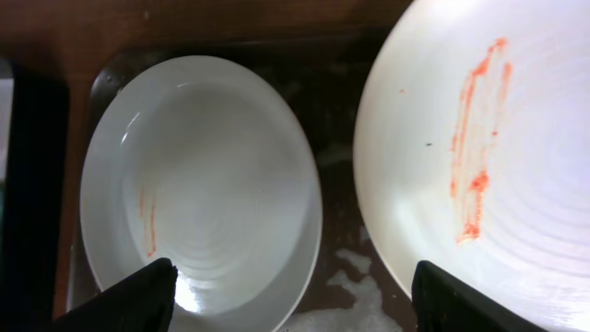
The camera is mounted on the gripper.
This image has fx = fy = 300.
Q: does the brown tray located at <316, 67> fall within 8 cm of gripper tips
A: No.
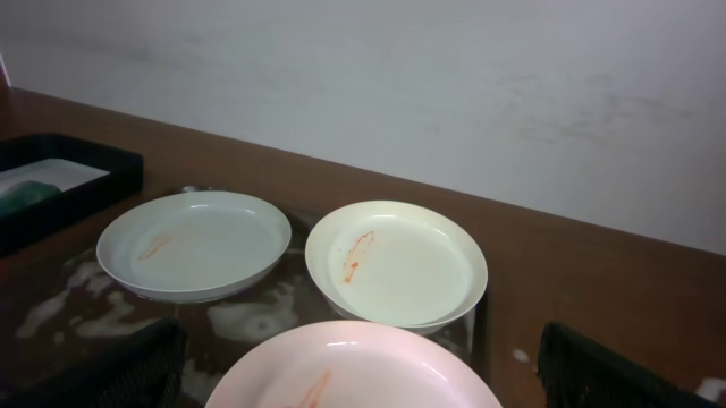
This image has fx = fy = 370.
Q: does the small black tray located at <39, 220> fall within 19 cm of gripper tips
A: No.
